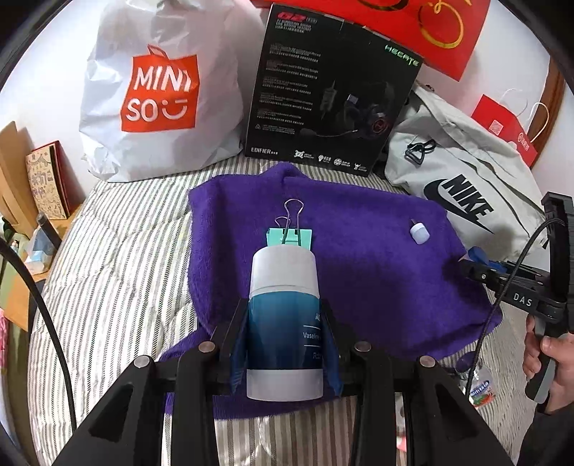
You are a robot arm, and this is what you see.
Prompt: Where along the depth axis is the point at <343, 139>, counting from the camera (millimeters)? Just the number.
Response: 288

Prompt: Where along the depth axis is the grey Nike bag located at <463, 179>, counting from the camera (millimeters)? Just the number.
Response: 244

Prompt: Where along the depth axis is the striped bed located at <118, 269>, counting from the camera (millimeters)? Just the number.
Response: 171

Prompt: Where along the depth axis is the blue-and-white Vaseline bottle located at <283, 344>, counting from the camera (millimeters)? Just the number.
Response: 83

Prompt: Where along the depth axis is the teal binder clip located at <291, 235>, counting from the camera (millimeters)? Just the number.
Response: 205

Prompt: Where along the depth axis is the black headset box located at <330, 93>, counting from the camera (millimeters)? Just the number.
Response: 230

